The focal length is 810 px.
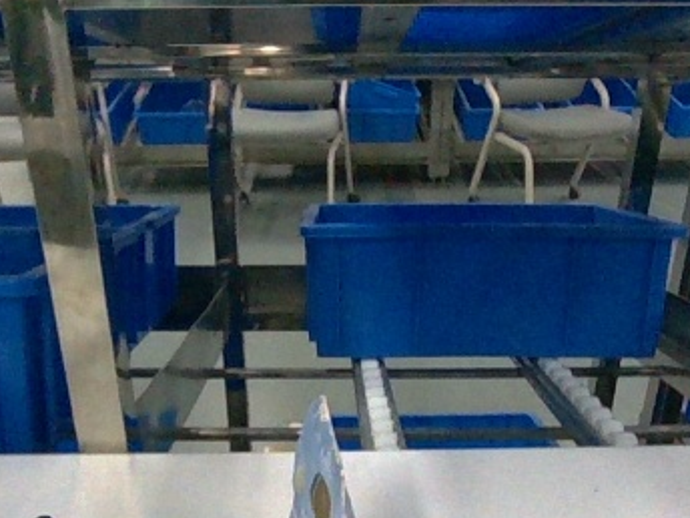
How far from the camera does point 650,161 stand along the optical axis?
4.184 feet

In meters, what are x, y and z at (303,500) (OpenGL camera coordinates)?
(-0.018, -0.108, -0.351)

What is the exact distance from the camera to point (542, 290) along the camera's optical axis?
1026 millimetres

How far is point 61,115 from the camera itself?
20.17 inches

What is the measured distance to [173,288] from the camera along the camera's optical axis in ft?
4.199

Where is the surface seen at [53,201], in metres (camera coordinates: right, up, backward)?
(-0.190, 0.036, -0.531)

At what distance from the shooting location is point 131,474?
565 millimetres

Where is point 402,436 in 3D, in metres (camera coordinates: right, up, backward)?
(0.056, -0.176, -0.784)

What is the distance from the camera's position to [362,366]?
3.311ft

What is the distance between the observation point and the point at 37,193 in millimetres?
530

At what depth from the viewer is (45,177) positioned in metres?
0.526

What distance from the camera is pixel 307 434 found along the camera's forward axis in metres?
0.367
